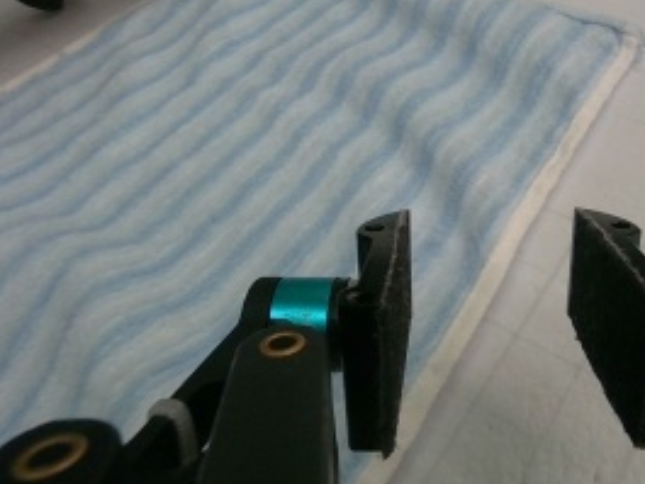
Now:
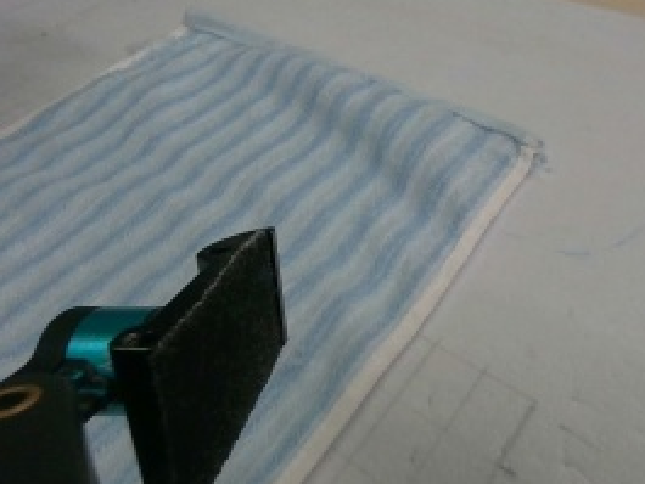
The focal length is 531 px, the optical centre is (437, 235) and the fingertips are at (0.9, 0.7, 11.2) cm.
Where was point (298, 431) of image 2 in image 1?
[448, 303]
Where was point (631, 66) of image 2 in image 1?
out of view
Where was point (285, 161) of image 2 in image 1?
[372, 54]
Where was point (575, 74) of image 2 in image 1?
out of view
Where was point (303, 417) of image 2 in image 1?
[451, 290]
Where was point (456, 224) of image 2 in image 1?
[567, 107]
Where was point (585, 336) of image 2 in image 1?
out of view
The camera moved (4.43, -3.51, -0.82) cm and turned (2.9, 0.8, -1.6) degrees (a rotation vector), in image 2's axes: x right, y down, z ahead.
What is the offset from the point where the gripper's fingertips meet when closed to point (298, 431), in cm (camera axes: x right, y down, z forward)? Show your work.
Same point in image 1: (448, 303)
Lens distortion: small
With the camera's turn undone = (448, 303) rotated by (-2.9, -0.8, 1.6) degrees = (438, 331)
Disparity in x = 438 - 298 = 140 px
Pixels from centre = 438 - 437 = 1 px
Depth = (focal length * move right - pixels from centre * move ahead) / disparity = (531 * 4.43 - 1 * (-0.82)) / 140 = (2352.33 - (-0.82)) / 140 = 2353.15 / 140 = 16.8 cm
Right of the camera = (x - centre x) * depth / focal length = (298 - 437) * 16.8 / 531 = -4.4 cm
Down from the camera = (y - centre y) * depth / focal length = (431 - 235) * 16.8 / 531 = 6.2 cm
From the fingertips = (right, down, depth) - fingertips = (-4.4, 6.2, 16.8) - (0.9, 0.7, 11.2) = (-5.3, 5.5, 5.6) cm
Between the fingers? no
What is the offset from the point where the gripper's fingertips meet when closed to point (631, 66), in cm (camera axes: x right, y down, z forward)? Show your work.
Same point in image 1: out of view, so can't triangulate
Depth ~ 29.8 cm
Right of the camera = (x - centre x) * depth / focal length = (631 - 437) * 29.8 / 531 = 10.9 cm
Down from the camera = (y - centre y) * depth / focal length = (66 - 235) * 29.8 / 531 = -9.5 cm
From the fingertips = (right, down, depth) - fingertips = (10.9, -9.5, 29.8) - (0.9, 0.7, 11.2) = (10.0, -10.2, 18.6) cm
Between the fingers? no
